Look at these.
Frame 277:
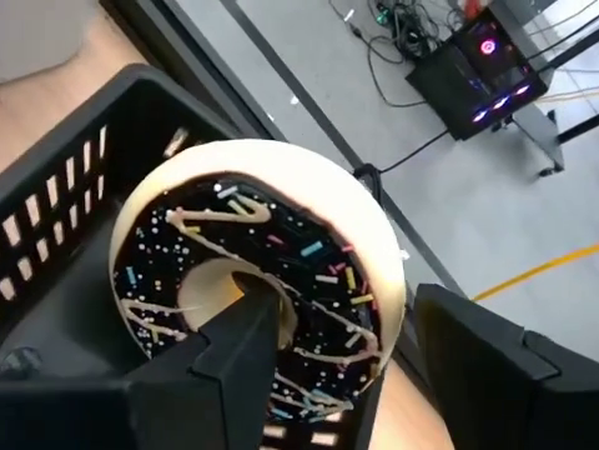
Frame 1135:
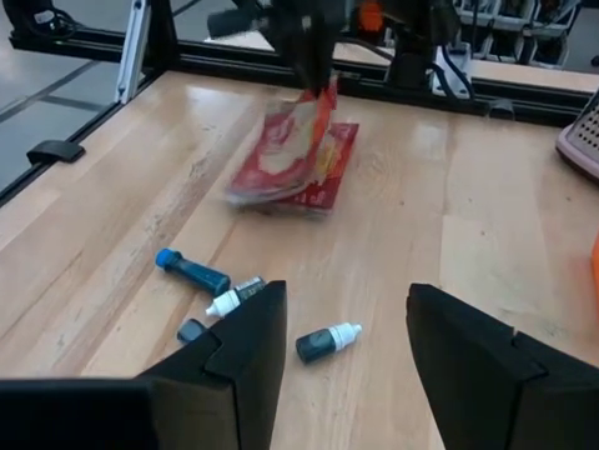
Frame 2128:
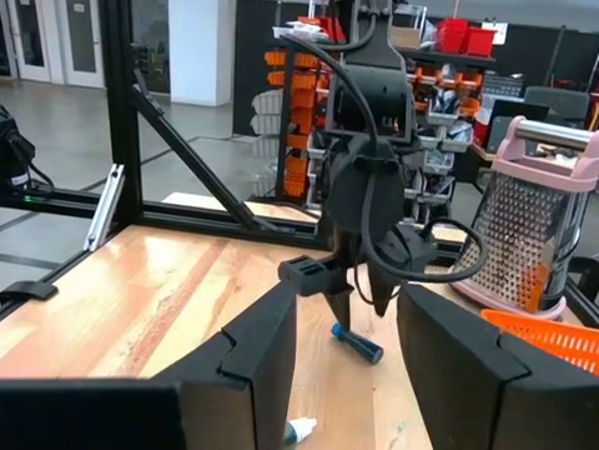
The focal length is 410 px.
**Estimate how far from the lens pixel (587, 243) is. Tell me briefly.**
The range from the camera to pixel (587, 243) is 302.5 centimetres.

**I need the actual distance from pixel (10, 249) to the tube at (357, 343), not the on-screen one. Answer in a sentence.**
The distance separating pixel (10, 249) and the tube at (357, 343) is roughly 260.7 centimetres.

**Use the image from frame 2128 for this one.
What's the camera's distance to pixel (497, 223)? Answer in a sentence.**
Relative to the camera, pixel (497, 223) sits at a depth of 54.7 centimetres.

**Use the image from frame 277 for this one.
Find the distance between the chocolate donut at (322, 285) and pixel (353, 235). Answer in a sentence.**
The chocolate donut at (322, 285) and pixel (353, 235) sit about 1.4 centimetres from each other.

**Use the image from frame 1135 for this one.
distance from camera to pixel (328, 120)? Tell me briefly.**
The camera sees pixel (328, 120) at a depth of 41.1 centimetres.

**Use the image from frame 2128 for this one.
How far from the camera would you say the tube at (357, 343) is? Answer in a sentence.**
As far as I can tell, the tube at (357, 343) is 46.8 centimetres from the camera.

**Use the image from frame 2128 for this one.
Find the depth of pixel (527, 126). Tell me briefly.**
The distance from the camera to pixel (527, 126) is 52.2 centimetres.

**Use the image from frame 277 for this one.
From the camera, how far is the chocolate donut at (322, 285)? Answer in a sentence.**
The camera is separated from the chocolate donut at (322, 285) by 9.6 centimetres.

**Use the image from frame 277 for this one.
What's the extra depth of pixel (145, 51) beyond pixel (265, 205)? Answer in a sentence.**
Along the optical axis, pixel (145, 51) is offset behind pixel (265, 205) by 9.5 centimetres.

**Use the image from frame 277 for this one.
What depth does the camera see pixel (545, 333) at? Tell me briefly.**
The distance from the camera to pixel (545, 333) is 203.5 centimetres.

